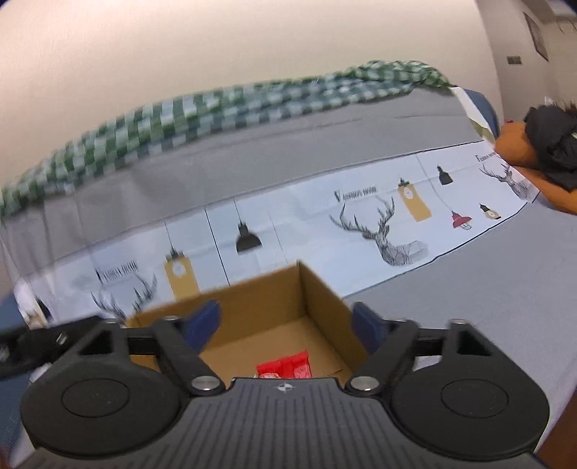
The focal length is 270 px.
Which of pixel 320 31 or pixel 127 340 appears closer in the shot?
pixel 127 340

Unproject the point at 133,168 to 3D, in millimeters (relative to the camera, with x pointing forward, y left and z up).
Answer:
(545, 355, 171)

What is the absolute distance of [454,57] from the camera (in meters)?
0.95

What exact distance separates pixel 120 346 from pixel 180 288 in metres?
0.53

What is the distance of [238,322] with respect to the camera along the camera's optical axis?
0.41 m

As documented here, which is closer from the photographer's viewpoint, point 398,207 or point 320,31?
point 398,207

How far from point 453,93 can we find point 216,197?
1023mm

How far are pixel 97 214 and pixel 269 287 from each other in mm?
460

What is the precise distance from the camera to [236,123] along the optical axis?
0.60m

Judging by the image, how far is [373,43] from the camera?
805 millimetres

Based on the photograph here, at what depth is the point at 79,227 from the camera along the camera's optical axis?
1.684 ft

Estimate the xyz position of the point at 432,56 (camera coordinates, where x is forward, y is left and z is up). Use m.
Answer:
(0.901, -0.694, 0.872)

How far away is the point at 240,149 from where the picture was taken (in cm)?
61.3

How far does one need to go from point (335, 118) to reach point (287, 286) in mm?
507

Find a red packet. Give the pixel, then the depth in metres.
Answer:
(285,366), 0.289 metres

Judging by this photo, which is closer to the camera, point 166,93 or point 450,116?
point 166,93

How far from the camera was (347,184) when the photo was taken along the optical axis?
66.1cm

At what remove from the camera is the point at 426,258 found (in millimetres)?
559
